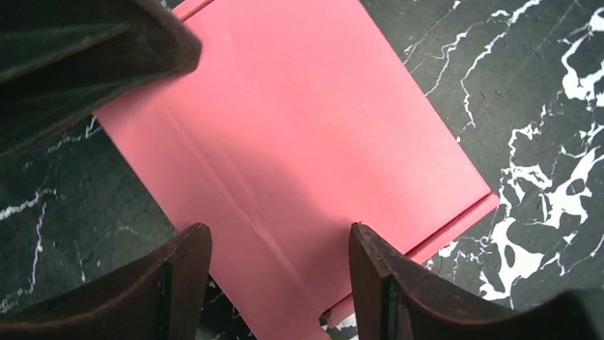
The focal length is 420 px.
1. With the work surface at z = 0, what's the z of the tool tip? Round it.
About 0.03 meters
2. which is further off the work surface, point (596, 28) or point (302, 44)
Point (302, 44)
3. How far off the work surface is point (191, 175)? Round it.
About 0.02 meters
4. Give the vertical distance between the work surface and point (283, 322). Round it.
About 0.03 meters
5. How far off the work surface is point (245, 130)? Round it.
About 0.02 meters
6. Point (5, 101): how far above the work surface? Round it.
About 0.07 meters
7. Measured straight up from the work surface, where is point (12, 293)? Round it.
About 0.00 meters
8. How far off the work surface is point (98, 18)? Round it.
About 0.07 meters
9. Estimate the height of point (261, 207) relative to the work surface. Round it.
About 0.02 meters
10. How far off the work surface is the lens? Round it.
About 0.18 meters
